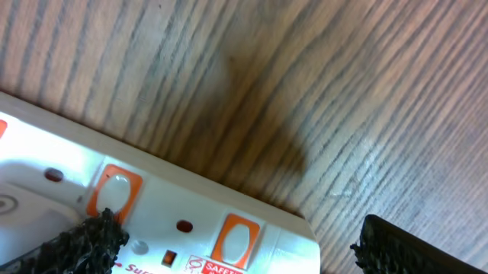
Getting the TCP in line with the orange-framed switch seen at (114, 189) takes five centimetres left and one centimetre up.
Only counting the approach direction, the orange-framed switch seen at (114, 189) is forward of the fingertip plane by one centimetre.
